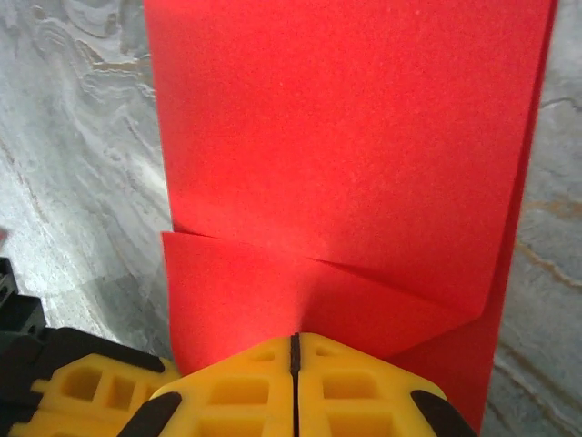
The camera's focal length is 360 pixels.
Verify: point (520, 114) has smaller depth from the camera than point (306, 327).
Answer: Yes.
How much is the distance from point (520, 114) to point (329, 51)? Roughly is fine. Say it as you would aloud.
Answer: Four centimetres.
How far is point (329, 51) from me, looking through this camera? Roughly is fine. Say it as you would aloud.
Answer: Seven centimetres.
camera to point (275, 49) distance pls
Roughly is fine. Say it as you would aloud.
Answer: Eight centimetres.
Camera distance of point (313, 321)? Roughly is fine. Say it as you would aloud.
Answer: Nine centimetres.
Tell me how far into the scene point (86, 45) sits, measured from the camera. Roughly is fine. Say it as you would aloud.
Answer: Fourteen centimetres.
